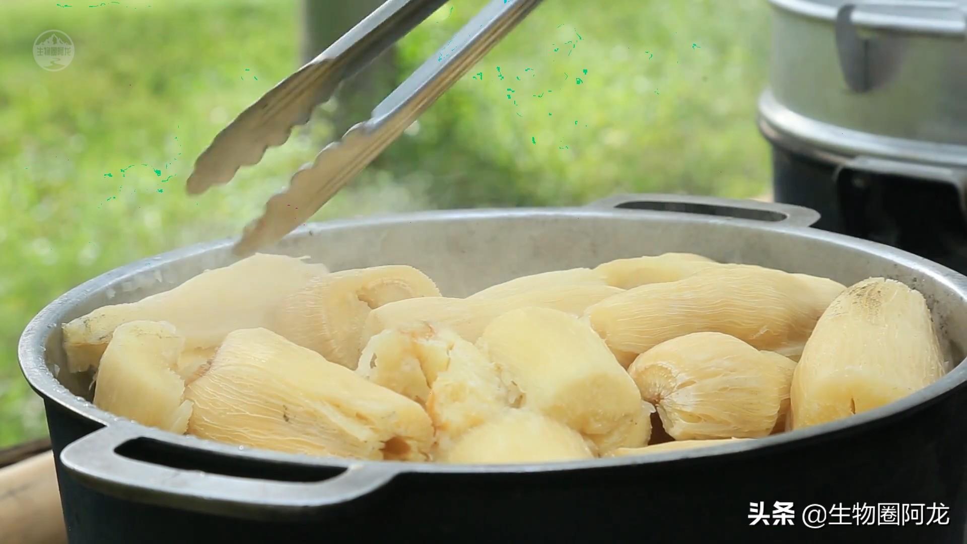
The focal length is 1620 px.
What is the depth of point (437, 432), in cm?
65.5
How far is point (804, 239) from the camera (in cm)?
85.3
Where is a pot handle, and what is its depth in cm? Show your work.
Position in the image: (208, 485)
Edge pixels: (63, 465), (388, 482)
Size in pixels = sqrt((388 - 63)**2 + (482 - 465)**2) = 325 px
Physical size ~ 11.4 cm
Depth = focal length * physical size / size in pixels = 1620 * 11.4 / 325 = 56.8 cm
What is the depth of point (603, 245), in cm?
90.7
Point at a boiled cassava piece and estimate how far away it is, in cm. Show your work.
Position in the image: (195, 306)
Edge pixels: (64, 346), (325, 267)
Size in pixels = sqrt((325 - 64)**2 + (346 - 267)**2) = 273 px
Physical size ~ 13.1 cm
Depth = focal length * physical size / size in pixels = 1620 * 13.1 / 273 = 77.7 cm
